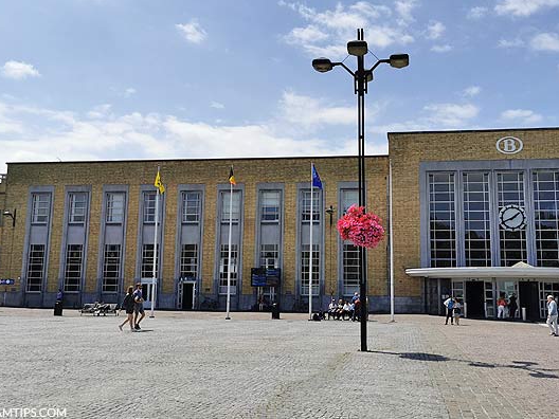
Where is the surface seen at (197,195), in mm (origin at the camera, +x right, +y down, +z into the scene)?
(-5990, -1047, 42260)

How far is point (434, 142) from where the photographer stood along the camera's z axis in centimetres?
3811

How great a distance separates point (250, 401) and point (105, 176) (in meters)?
38.7

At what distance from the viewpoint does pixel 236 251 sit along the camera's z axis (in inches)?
1607

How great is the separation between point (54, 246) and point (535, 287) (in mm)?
33575

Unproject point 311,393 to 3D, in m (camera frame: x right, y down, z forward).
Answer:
(0.46, 2.63, 8.20)

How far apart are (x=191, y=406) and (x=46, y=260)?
130 feet

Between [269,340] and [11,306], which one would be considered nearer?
[269,340]

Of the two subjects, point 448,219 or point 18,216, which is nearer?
point 448,219

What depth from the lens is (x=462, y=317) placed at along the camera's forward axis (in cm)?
3342

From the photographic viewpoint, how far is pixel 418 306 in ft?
120

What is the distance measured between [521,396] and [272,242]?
106ft

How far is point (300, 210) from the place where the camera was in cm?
4048

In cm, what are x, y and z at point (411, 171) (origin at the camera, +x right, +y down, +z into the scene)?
(889, -253, 3825)

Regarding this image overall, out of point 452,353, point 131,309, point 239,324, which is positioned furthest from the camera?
point 239,324

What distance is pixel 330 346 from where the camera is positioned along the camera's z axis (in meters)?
15.1

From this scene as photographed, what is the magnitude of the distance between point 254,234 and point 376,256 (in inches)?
343

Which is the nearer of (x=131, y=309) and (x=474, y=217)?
(x=131, y=309)

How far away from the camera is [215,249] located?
40.9 m

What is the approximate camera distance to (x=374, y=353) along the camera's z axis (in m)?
13.3

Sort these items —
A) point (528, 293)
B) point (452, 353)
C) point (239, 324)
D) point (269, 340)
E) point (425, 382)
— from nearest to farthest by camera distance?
point (425, 382) → point (452, 353) → point (269, 340) → point (239, 324) → point (528, 293)

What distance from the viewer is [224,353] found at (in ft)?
42.8

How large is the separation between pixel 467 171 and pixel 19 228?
3320cm
